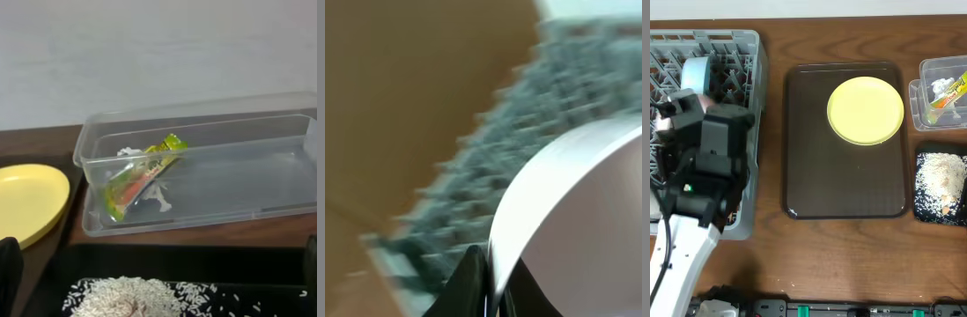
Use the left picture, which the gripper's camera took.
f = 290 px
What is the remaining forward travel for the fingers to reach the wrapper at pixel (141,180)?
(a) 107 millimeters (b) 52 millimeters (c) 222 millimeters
(c)
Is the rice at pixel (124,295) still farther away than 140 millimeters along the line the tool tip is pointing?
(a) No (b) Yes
(a)
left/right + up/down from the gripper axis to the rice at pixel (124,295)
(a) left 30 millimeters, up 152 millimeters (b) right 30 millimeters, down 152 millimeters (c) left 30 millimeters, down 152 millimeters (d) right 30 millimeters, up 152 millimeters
(c)
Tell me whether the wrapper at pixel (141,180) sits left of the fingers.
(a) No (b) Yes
(b)
